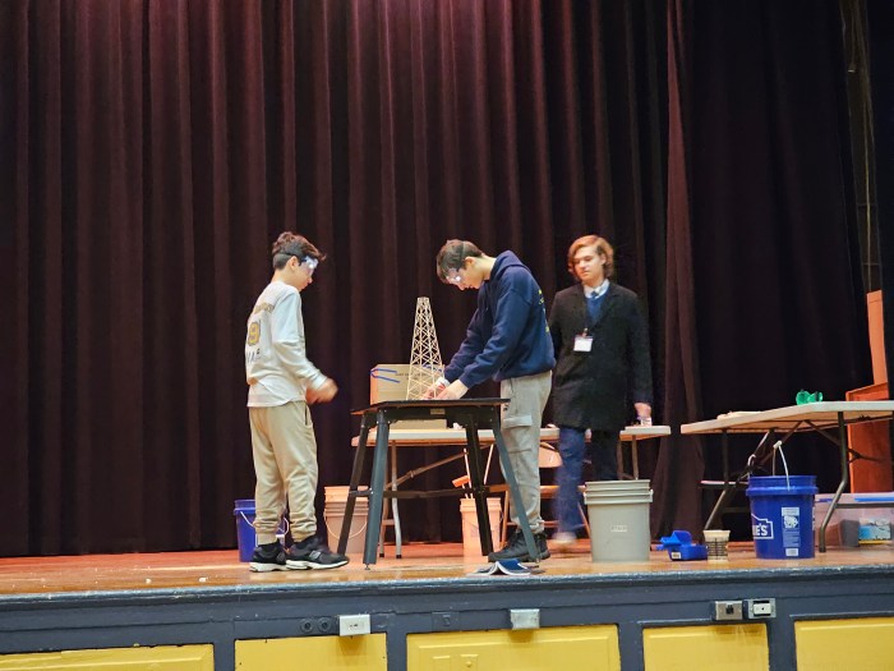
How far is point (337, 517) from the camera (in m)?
6.559
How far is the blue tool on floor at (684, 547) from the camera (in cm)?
475.8
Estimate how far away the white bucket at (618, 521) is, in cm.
478.1
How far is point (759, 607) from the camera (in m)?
3.955
